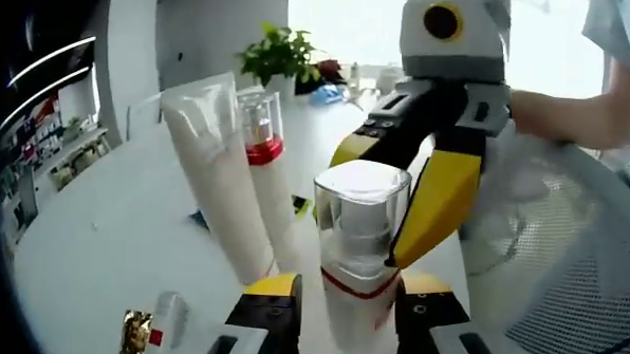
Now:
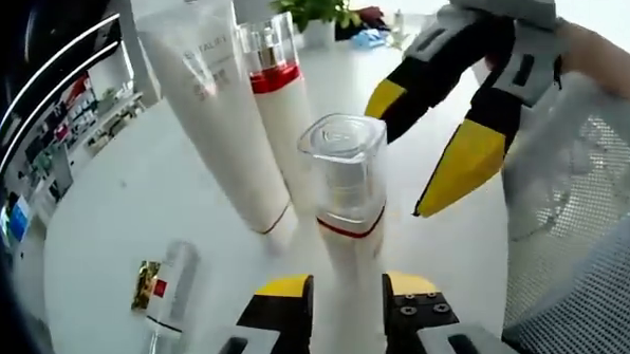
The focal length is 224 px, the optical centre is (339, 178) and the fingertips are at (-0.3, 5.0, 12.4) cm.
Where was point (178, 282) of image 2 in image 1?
[173, 332]
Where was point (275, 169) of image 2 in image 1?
[263, 231]
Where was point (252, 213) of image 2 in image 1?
[245, 270]
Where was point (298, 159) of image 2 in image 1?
[280, 222]
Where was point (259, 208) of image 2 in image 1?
[251, 265]
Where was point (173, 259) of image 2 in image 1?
[166, 309]
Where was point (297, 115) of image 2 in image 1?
[281, 185]
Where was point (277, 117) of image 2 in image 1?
[266, 186]
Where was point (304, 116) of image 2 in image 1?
[286, 186]
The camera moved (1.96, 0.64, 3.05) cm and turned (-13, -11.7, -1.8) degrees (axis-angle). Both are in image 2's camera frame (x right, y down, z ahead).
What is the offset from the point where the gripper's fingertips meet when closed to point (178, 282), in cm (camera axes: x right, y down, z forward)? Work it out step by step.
Same point in image 1: (173, 332)
Lens distortion: too large to triangulate
Estimated depth ~ 13.5 cm
Right of the camera ~ -13.3 cm
Down from the camera ~ 8.6 cm
From the fingertips = (right, down, depth) - fingertips = (-13.3, 8.6, 13.5) - (-0.3, 5.0, 12.4) = (-13.0, 3.6, 1.1) cm
Would closing now pinch that exact spot? no
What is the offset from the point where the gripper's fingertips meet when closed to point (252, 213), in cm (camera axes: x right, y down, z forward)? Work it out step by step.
Same point in image 1: (245, 270)
Lens distortion: too large to triangulate
Estimated depth ~ 14.0 cm
Right of the camera ~ -5.8 cm
Down from the camera ~ 2.4 cm
From the fingertips = (right, down, depth) - fingertips = (-5.8, 2.4, 14.0) - (-0.3, 5.0, 12.4) = (-5.5, -2.6, 1.6) cm
Would closing now pinch that exact spot? no
